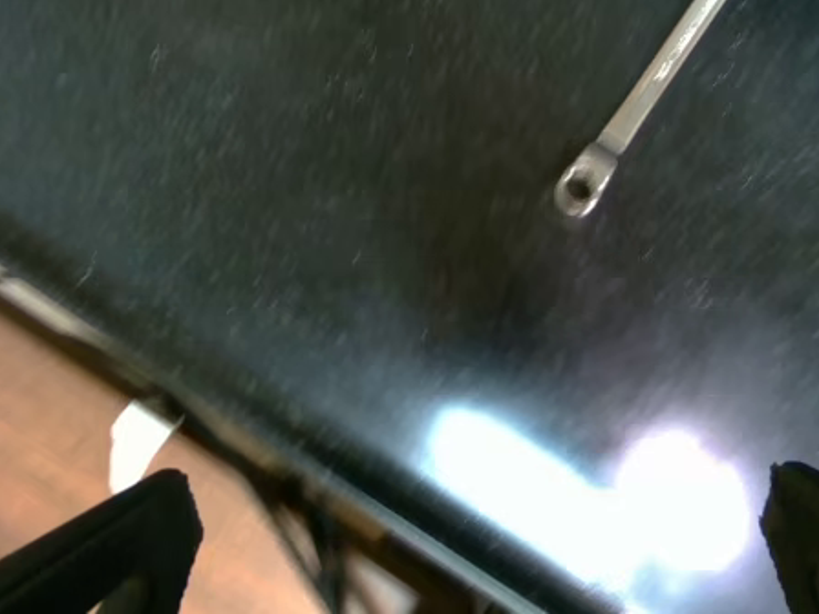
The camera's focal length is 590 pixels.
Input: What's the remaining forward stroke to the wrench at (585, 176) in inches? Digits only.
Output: 6.9
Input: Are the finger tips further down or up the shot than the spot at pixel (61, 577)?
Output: up
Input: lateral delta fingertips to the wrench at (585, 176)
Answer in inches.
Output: right: 1.5
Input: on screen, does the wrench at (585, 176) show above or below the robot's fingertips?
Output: above
